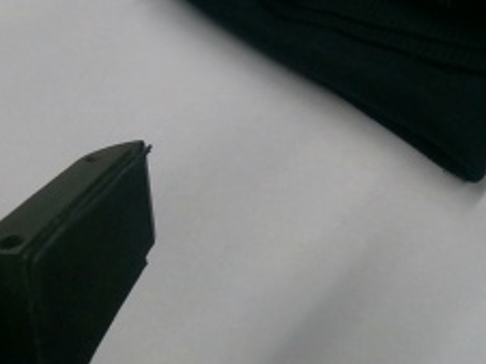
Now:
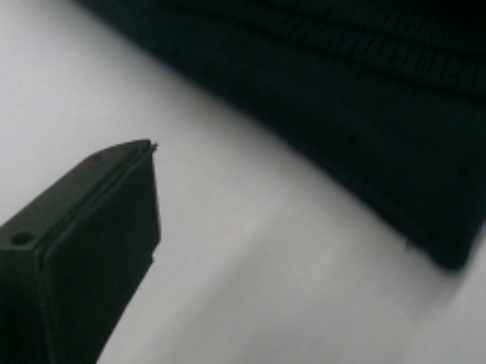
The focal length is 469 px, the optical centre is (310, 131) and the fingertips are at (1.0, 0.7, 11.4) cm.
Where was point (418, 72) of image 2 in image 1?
[453, 60]
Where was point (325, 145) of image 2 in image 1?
[389, 105]
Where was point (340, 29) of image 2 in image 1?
[399, 34]
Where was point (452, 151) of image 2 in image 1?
[476, 108]
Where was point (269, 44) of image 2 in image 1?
[349, 43]
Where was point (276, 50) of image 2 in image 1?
[354, 47]
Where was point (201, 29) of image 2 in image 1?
[303, 33]
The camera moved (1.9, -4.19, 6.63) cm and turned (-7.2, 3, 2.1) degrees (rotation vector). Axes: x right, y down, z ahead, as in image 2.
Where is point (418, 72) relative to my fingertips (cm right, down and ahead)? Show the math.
Match in image 1: (453, 60)
Lens distortion: small
Without the rotation = (453, 60) rotated by (7.2, -3, -2.1) degrees = (426, -5)
Shift in y = -5 − 72 = -77 px
Pixels from centre = -5 − 131 = -136 px
Depth = (focal length × move down − pixels from centre × move ahead) / shift = (469 × (-4.19) − (-136) × 6.63) / (-77) = (-1965.11 − (-901.68)) / (-77) = -1063.43 / (-77) = 13.8 cm
Right of the camera = (x − centre x) × depth / focal length = (418 − 310) × 13.8 / 469 = 3.2 cm
Down from the camera = (y − centre y) × depth / focal length = (72 − 131) × 13.8 / 469 = -1.7 cm
Offset = (right, down, depth) − fingertips = (3.2, -1.7, 13.8) − (1.0, 0.7, 11.4) = (2.2, -2.4, 2.4) cm
Between the fingers? no
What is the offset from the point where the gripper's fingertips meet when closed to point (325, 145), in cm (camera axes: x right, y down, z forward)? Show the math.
Match in image 1: (389, 105)
Lens distortion: small
Without the rotation = (389, 105) rotated by (7.2, -3, -2.1) degrees = (363, 43)
Shift in y = 43 − 145 = -102 px
Pixels from centre = 43 − 131 = -88 px
Depth = (focal length × move down − pixels from centre × move ahead) / shift = (469 × (-4.19) − (-88) × 6.63) / (-102) = (-1965.11 − (-583.44)) / (-102) = -1381.67 / (-102) = 13.5 cm
Right of the camera = (x − centre x) × depth / focal length = (325 − 310) × 13.5 / 469 = 0.4 cm
Down from the camera = (y − centre y) × depth / focal length = (145 − 131) × 13.5 / 469 = 0.4 cm
Offset = (right, down, depth) − fingertips = (0.4, 0.4, 13.5) − (1.0, 0.7, 11.4) = (-0.6, -0.3, 2.1) cm
Between the fingers? no
